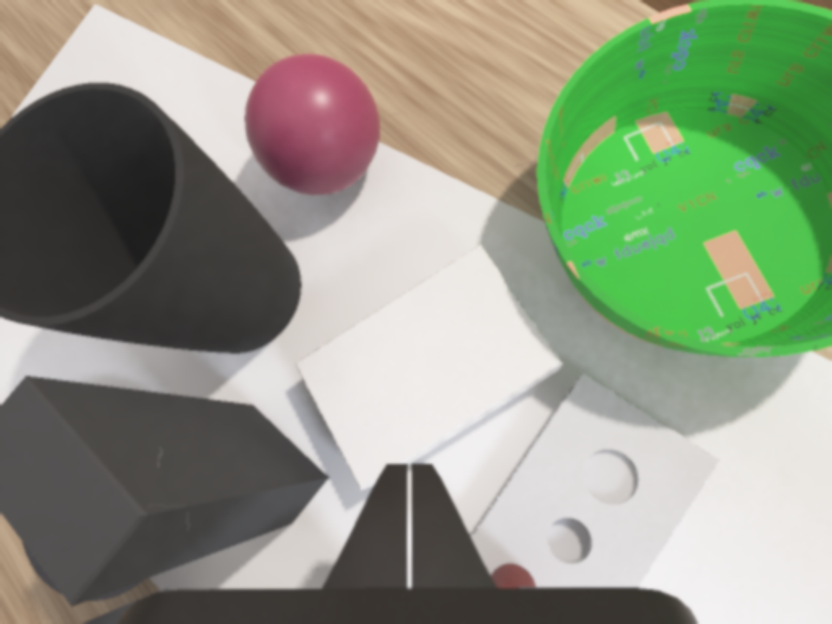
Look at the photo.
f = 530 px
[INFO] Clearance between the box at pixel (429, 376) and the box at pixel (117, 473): 1.5 cm
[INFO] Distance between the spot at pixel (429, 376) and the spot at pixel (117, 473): 10.9 cm
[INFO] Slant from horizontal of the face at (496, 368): 0°
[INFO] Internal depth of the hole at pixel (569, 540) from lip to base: 0.7 cm
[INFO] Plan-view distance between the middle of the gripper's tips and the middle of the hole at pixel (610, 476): 6.0 cm
